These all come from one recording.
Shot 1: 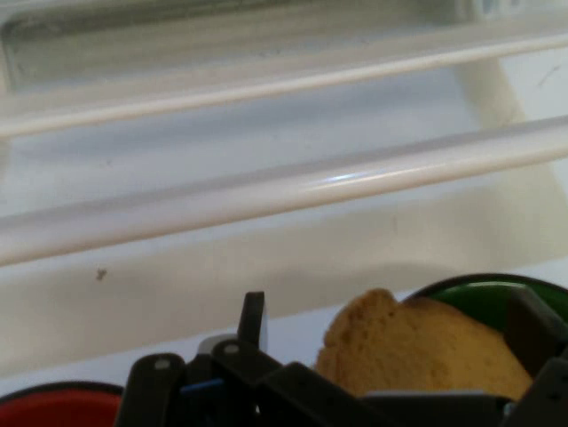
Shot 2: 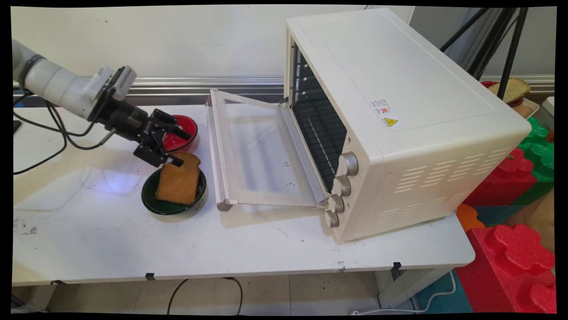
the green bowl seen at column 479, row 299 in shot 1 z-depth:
10.4 inches
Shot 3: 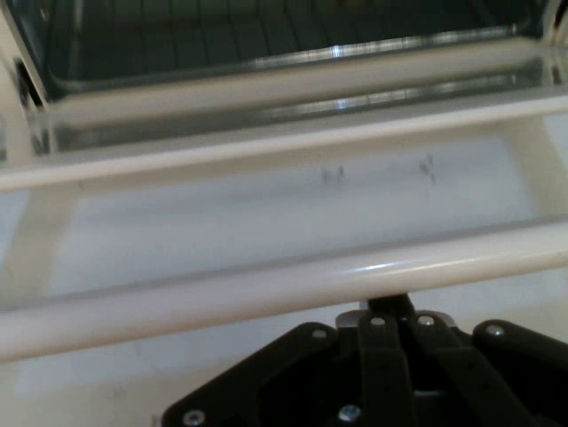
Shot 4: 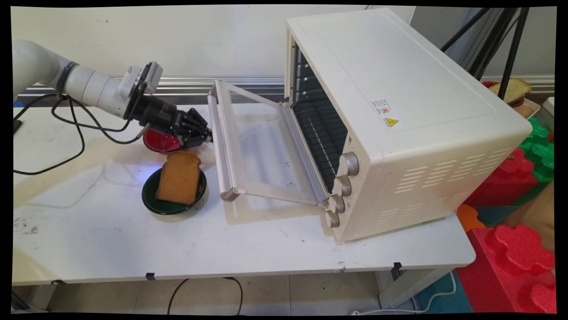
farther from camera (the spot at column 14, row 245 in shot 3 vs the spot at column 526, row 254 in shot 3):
the spot at column 14, row 245 in shot 3
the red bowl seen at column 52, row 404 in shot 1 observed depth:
9.9 inches
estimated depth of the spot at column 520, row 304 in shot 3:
12.6 inches
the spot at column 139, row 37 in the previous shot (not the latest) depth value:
15.8 inches
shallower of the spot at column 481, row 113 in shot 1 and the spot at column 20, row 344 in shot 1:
the spot at column 20, row 344 in shot 1
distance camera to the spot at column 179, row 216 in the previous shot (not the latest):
14.7 inches
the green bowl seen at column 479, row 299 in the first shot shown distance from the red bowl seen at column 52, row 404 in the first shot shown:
8.2 inches
